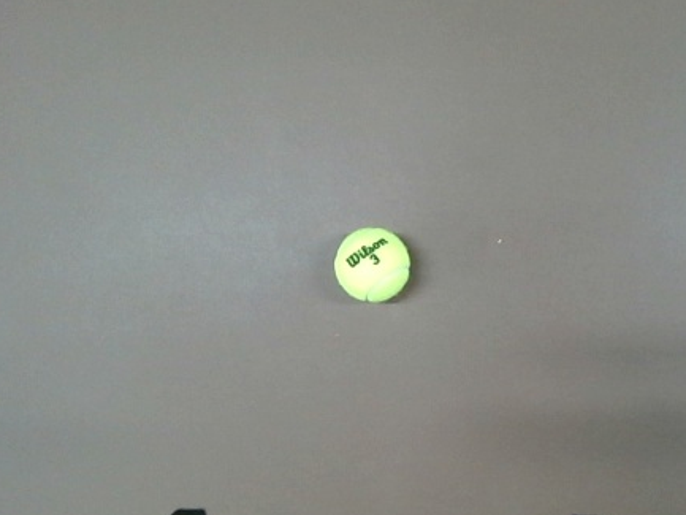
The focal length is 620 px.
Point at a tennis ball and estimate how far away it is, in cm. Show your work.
Pixel: (371, 259)
Edge pixels: (335, 264), (409, 264)
Size in pixels = 409 − 335 = 74 px
Actual size ≈ 6.7 cm
Distance = focal length × actual size ÷ size in pixels = 620 × 6.7 ÷ 74 = 56.1 cm
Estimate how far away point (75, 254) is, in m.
0.612
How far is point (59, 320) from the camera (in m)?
0.617
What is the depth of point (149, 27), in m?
0.595
